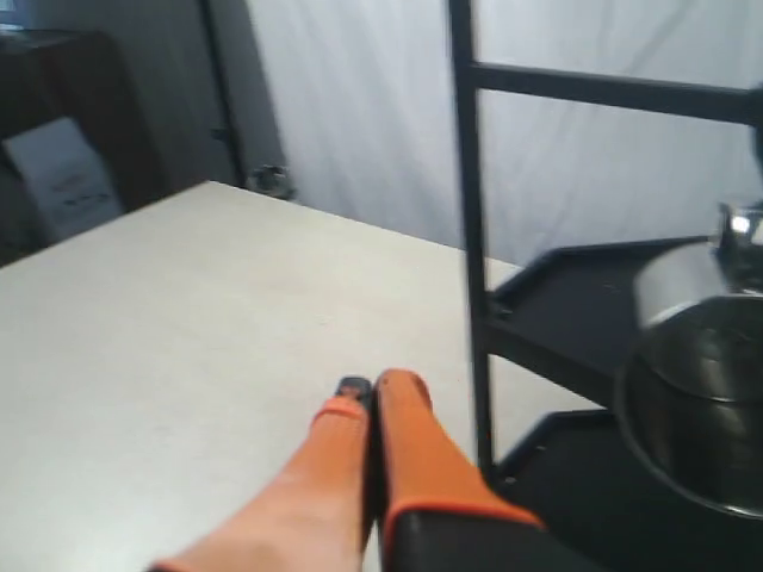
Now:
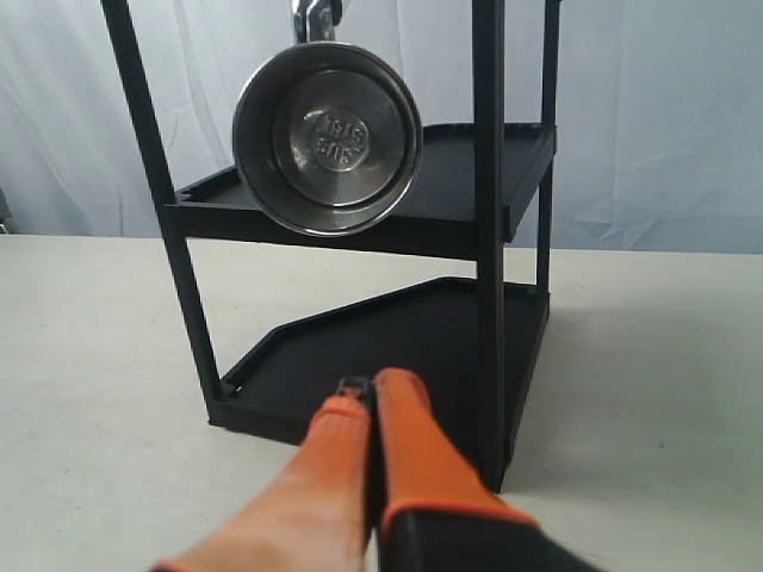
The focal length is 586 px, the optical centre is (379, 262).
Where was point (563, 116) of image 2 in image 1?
out of view
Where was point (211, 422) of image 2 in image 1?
hidden
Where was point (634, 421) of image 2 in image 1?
out of view
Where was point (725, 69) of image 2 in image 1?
out of view
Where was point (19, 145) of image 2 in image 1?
[315, 119]
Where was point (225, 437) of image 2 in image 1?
hidden
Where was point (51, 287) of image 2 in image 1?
[327, 277]
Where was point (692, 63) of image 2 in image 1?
out of view
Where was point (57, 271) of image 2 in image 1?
[332, 258]
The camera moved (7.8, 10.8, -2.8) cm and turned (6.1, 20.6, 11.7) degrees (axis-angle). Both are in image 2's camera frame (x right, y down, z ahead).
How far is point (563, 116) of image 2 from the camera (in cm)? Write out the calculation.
Match in image 1: out of view, so can't triangulate
Depth by eye ≈ 70.5 cm
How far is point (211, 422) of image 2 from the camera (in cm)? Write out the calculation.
Match in image 1: hidden, so can't triangulate
Depth by eye ≈ 45.0 cm
